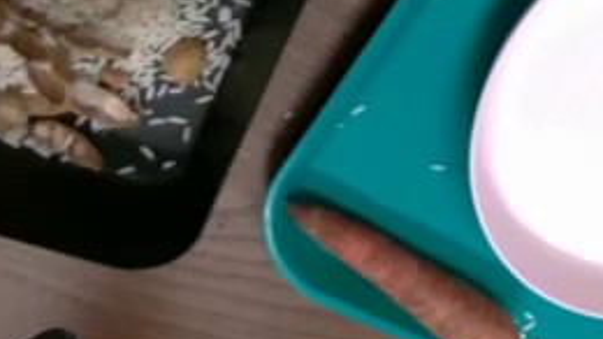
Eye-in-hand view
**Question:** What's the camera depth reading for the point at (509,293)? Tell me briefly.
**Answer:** 34.0 cm, roughly.

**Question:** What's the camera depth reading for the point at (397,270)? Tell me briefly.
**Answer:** 30.5 cm, roughly.

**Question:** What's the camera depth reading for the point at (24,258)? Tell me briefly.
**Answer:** 32.0 cm, roughly.

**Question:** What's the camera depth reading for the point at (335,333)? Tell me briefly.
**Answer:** 35.0 cm, roughly.

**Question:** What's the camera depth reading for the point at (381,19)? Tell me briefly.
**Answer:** 27.1 cm, roughly.

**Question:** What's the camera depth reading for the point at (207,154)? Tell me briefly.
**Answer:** 28.7 cm, roughly.

